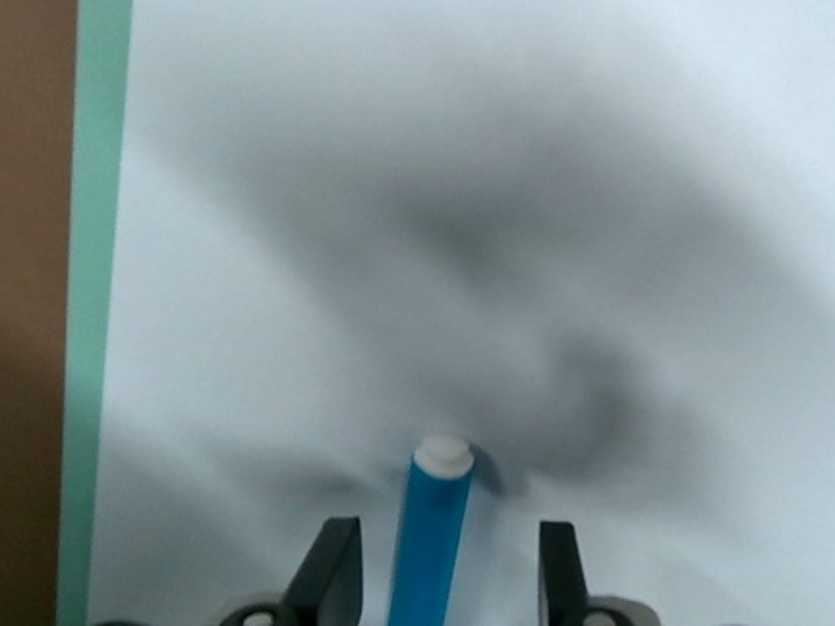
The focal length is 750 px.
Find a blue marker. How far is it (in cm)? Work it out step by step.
Position in the image: (441, 474)
Edges: (392, 592), (447, 602)
Span in the image = √((447 - 392)² + (602 - 592)²) = 56 px
Real span ≈ 1.5 cm
Distance from the camera = focal length × real span / span in the image = 750 × 1.5 / 56 = 20.1 cm
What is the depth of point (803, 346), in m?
0.184
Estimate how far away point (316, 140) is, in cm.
17.6
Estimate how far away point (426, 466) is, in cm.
18.7
